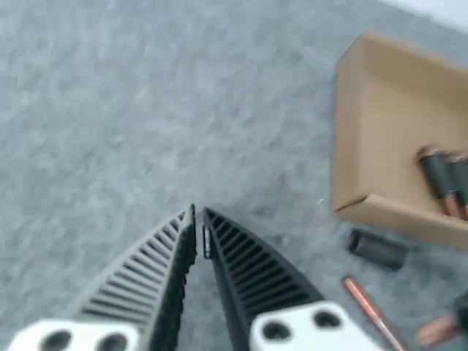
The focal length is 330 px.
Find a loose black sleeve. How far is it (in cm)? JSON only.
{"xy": [376, 249], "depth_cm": 21.1}
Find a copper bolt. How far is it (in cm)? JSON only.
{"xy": [369, 308], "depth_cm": 20.0}
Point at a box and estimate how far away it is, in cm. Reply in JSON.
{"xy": [358, 146], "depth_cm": 21.6}
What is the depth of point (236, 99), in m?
0.259
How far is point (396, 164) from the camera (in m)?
0.267
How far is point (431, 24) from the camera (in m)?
0.384
